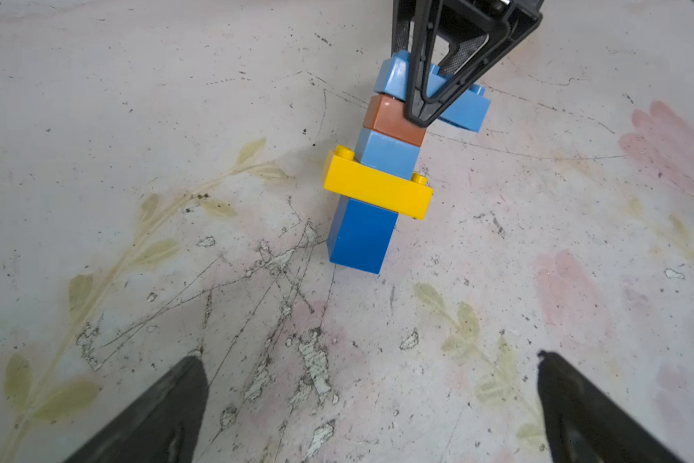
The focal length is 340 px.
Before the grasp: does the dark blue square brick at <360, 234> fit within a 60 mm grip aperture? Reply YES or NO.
YES.
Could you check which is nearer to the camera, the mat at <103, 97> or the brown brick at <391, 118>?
The brown brick.
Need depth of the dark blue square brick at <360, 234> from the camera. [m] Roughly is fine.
0.20 m.
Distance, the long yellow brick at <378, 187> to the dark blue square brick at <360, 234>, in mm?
29 mm.
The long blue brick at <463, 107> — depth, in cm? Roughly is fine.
20 cm.
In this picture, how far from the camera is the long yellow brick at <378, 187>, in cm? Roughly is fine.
20 cm.
